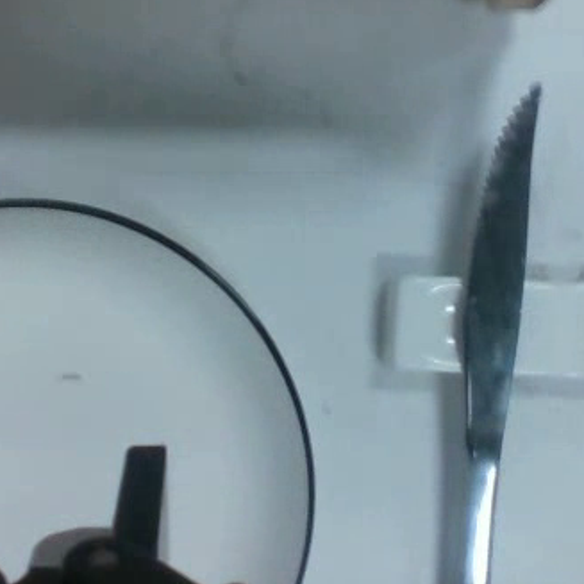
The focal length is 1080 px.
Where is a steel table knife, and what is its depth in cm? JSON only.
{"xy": [495, 277], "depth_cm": 32.7}
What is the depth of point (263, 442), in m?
0.341
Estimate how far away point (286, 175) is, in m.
0.349
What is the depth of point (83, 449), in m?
0.343
